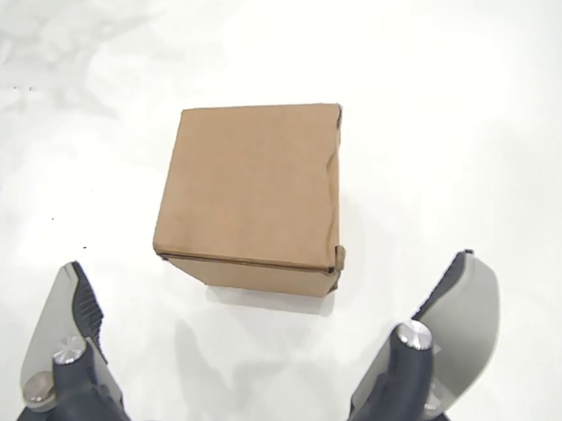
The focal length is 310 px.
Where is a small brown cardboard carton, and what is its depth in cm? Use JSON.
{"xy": [254, 198], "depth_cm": 14.4}
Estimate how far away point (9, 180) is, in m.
0.281
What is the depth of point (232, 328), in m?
0.208
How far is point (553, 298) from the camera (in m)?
0.176
